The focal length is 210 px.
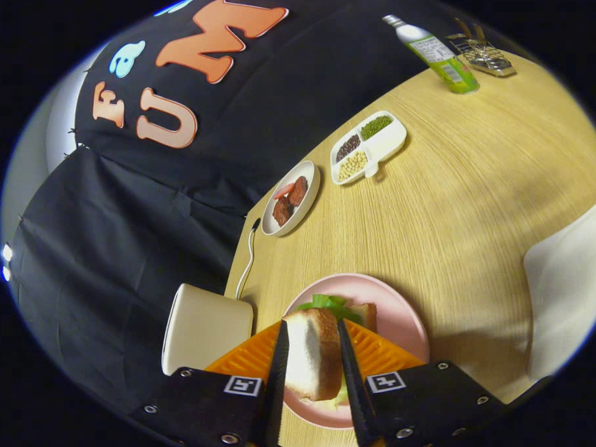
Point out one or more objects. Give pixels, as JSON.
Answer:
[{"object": "green bottle", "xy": [442, 56]}]

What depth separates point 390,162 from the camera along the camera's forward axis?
0.926ft

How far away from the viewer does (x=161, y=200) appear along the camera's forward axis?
0.970 metres

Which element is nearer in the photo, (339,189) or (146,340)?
(339,189)

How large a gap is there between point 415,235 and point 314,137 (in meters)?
0.596

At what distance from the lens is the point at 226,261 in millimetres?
1034

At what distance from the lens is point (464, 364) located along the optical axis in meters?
0.083

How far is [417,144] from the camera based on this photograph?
0.248 metres

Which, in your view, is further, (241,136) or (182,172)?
(182,172)

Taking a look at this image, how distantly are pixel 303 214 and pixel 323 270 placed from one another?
0.159 meters

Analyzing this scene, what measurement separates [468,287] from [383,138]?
11.09 inches

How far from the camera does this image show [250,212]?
83.2 centimetres

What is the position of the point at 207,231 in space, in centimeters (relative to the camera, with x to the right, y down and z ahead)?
(-46.8, 3.9, 103.7)

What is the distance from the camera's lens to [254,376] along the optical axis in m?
0.071

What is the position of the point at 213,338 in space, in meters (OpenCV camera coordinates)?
(-0.148, 0.220, 0.294)

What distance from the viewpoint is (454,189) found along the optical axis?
0.176 meters

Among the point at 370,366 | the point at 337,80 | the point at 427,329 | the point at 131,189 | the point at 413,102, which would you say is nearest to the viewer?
the point at 370,366

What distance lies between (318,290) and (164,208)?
1.051 meters
